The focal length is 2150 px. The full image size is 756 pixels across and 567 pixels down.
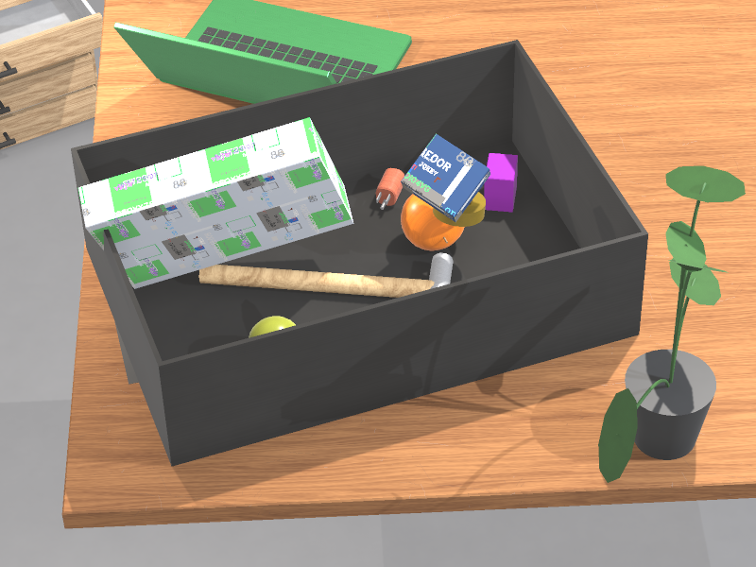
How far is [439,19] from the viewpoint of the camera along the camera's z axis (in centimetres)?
312.2

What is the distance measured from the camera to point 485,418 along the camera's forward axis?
8.404 ft

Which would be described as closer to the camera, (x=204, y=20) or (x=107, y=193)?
(x=107, y=193)

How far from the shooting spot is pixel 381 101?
278.9 centimetres

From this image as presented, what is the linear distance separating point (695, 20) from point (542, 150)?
439 millimetres

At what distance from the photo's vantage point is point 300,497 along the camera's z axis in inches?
97.59

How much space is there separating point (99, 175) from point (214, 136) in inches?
6.05

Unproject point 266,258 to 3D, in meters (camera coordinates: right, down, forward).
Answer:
(-0.143, -0.032, 2.763)

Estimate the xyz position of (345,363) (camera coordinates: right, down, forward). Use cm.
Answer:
(-3.8, 9.3, 250.3)

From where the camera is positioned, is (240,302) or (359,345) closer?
(359,345)

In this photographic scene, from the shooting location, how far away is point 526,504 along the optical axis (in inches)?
98.10

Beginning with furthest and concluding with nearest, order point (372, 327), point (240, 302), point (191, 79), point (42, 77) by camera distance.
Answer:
1. point (42, 77)
2. point (191, 79)
3. point (240, 302)
4. point (372, 327)

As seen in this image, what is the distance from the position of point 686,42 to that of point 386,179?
0.538 m

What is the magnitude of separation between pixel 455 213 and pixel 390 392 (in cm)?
24.0

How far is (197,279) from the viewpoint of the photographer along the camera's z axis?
8.982ft

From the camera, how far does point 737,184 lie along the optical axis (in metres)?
2.292

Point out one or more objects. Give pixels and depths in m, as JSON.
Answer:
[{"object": "laptop", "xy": [269, 39], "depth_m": 3.076}, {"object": "box", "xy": [218, 203], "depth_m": 2.567}]

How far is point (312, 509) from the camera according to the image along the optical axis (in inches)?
97.75
